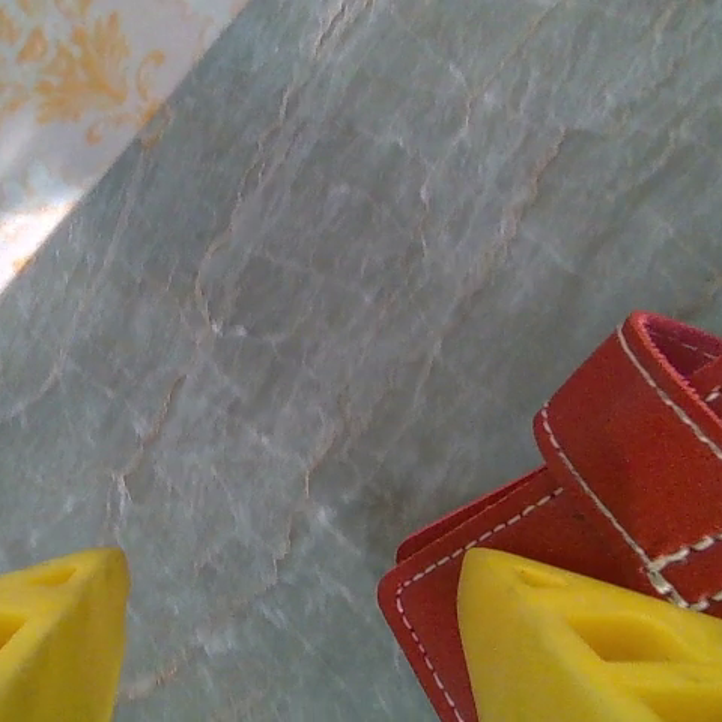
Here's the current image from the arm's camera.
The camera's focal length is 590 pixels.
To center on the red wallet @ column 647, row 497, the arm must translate right.
